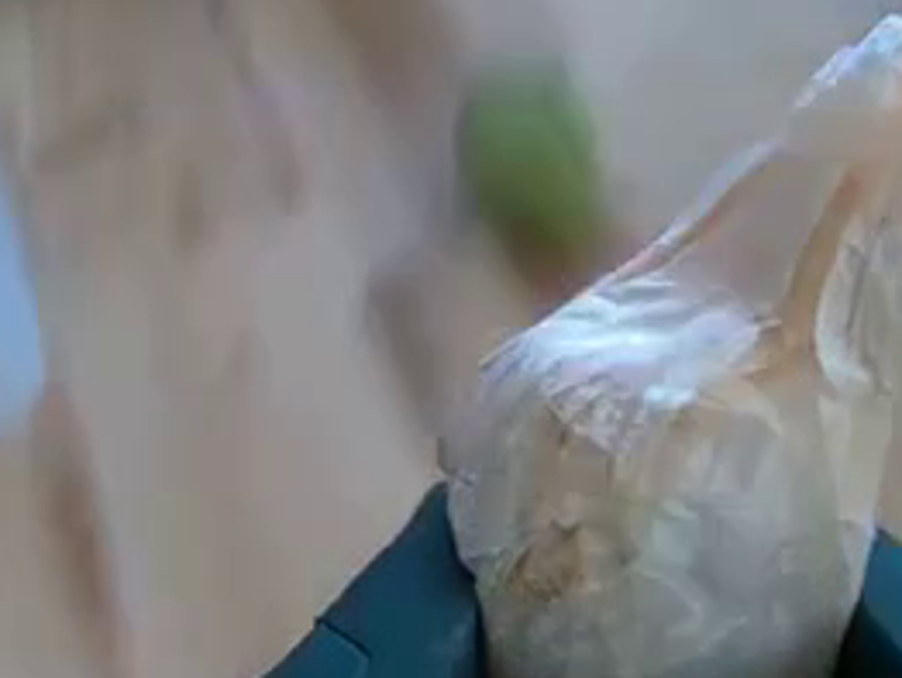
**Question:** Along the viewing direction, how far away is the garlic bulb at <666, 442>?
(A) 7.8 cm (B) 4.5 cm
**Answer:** A

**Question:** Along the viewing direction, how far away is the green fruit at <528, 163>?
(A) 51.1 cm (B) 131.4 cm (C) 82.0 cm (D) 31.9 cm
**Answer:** D

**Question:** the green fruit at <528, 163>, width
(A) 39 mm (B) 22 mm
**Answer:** A

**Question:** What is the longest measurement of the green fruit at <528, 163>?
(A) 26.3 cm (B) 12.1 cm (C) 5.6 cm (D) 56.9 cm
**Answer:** C

